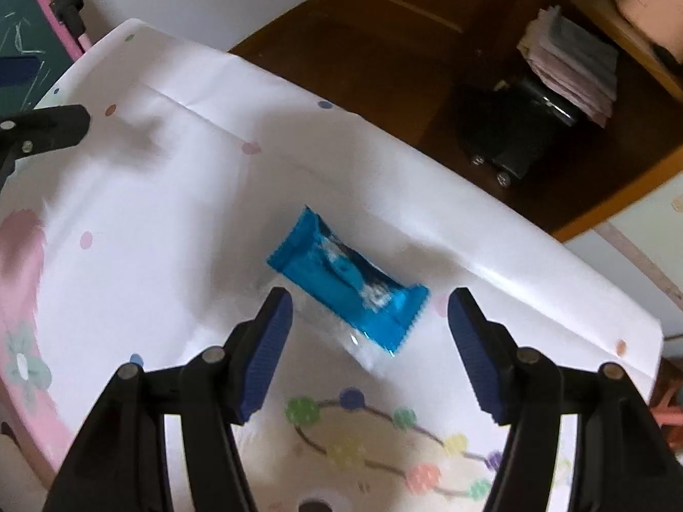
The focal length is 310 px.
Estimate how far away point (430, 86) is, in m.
1.13
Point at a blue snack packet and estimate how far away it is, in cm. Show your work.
Location: (346, 282)
Endpoints: (285, 238), (413, 324)
Size in the image = √((413 - 285)² + (324 - 238)²) = 154 px
Actual size ≈ 7.5 cm
Depth = focal length × actual size / size in the image = 310 × 7.5 / 154 = 15.1 cm
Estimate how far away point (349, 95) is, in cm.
105.8
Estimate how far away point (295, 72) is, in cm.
107.3
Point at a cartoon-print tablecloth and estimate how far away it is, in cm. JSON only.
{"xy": [174, 187], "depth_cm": 16.5}
